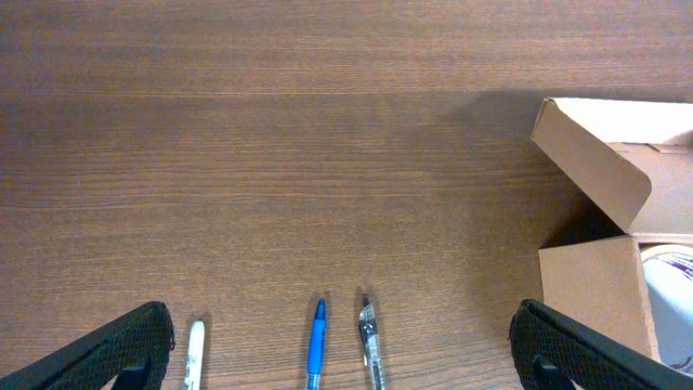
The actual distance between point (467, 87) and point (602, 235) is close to 7.5 inches.
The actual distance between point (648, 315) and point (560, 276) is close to 3.1 inches.
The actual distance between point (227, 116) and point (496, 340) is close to 12.4 inches.
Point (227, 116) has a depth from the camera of 13.2 inches.
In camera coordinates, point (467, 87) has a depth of 14.0 inches.
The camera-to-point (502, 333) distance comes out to 11.7 inches.
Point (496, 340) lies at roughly 11.7 inches from the camera.
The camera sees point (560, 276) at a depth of 11.3 inches.
